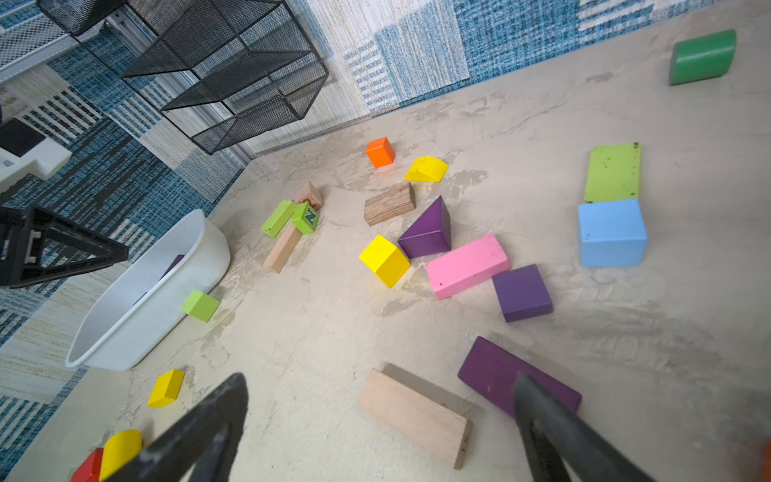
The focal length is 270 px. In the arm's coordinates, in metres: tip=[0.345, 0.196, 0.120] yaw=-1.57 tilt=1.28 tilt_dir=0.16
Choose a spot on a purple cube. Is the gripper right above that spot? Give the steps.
Purple cube: at (521, 292)
Going straight down, the gripper lands at: (459, 444)
Gap right in the image ~ 0.059 m
Gap up in the image ~ 0.075 m
Image right, in the arm's axes = (cos(yaw), sin(yaw)) = (cos(-1.57), sin(-1.57)) = (0.001, -1.000)
Image up, in the arm's axes = (-sin(yaw), cos(yaw)) = (1.000, 0.001)
Move = gap right * image right + gap up * image up = 0.059 * (0.001, -1.000) + 0.075 * (1.000, 0.001) = (0.075, -0.059) m
Target = tip + move = (0.345, 0.196) + (0.075, -0.059) = (0.420, 0.137) m
Distance to move = sqrt(0.075**2 + (-0.059)**2) = 0.095 m
Lined up (within 0.02 m)? 0.095 >= 0.02, so no
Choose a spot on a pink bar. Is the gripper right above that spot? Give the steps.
Pink bar: at (467, 264)
Going straight down, the gripper lands at: (459, 444)
Gap right in the image ~ 0.029 m
Gap up in the image ~ 0.108 m
Image right, in the arm's axes = (cos(yaw), sin(yaw)) = (cos(-1.57), sin(-1.57)) = (0.001, -1.000)
Image up, in the arm's axes = (-sin(yaw), cos(yaw)) = (1.000, 0.001)
Move = gap right * image right + gap up * image up = 0.029 * (0.001, -1.000) + 0.108 * (1.000, 0.001) = (0.108, -0.029) m
Target = tip + move = (0.345, 0.196) + (0.108, -0.029) = (0.453, 0.167) m
Distance to move = sqrt(0.108**2 + (-0.029)**2) = 0.112 m
Lined up (within 0.02 m)? 0.112 >= 0.02, so no
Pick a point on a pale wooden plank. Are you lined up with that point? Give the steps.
Pale wooden plank: at (417, 417)
Going straight down, the gripper lands at: (459, 444)
Gap right in the image ~ -0.023 m
Gap up in the image ~ 0.014 m
Image right, in the arm's axes = (cos(yaw), sin(yaw)) = (cos(-1.57), sin(-1.57)) = (0.001, -1.000)
Image up, in the arm's axes = (-sin(yaw), cos(yaw)) = (1.000, 0.001)
Move = gap right * image right + gap up * image up = -0.023 * (0.001, -1.000) + 0.014 * (1.000, 0.001) = (0.014, 0.023) m
Target = tip + move = (0.345, 0.196) + (0.014, 0.023) = (0.359, 0.219) m
Distance to move = sqrt(0.014**2 + 0.023**2) = 0.027 m
Lined up (within 0.02 m)? 0.027 >= 0.02, so no
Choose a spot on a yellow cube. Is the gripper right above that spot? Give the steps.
Yellow cube: at (384, 261)
Going straight down, the gripper lands at: (459, 444)
Gap right in the image ~ -0.037 m
Gap up in the image ~ 0.125 m
Image right, in the arm's axes = (cos(yaw), sin(yaw)) = (cos(-1.57), sin(-1.57)) = (0.001, -1.000)
Image up, in the arm's axes = (-sin(yaw), cos(yaw)) = (1.000, 0.001)
Move = gap right * image right + gap up * image up = -0.037 * (0.001, -1.000) + 0.125 * (1.000, 0.001) = (0.125, 0.037) m
Target = tip + move = (0.345, 0.196) + (0.125, 0.037) = (0.470, 0.233) m
Distance to move = sqrt(0.125**2 + 0.037**2) = 0.130 m
Lined up (within 0.02 m)? 0.130 >= 0.02, so no
